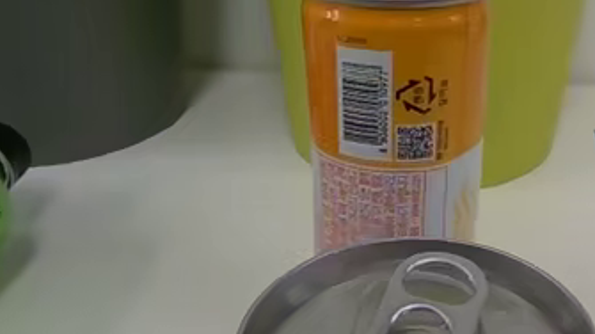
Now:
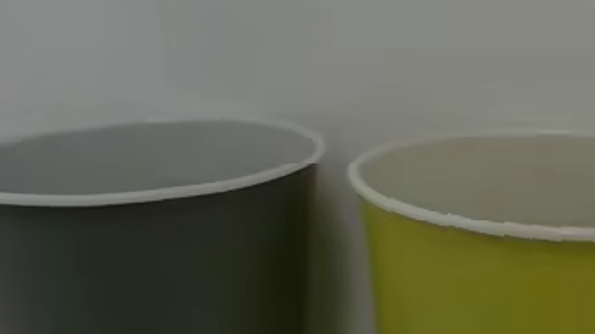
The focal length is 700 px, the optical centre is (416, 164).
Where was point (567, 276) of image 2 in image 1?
out of view
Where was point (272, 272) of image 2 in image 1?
out of view
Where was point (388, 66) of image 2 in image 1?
out of view
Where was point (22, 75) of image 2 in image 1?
out of view
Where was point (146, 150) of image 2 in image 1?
out of view
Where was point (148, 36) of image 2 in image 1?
out of view
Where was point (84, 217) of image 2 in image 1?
out of view
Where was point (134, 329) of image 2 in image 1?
out of view
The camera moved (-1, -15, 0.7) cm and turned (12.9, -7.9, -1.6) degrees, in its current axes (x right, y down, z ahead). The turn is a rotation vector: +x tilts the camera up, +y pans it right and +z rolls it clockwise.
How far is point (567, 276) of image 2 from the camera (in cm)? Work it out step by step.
Match in image 1: out of view, so can't triangulate
Estimated depth ≈ 26.5 cm
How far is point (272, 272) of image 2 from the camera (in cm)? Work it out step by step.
Match in image 1: out of view, so can't triangulate
Estimated depth ≈ 36.6 cm
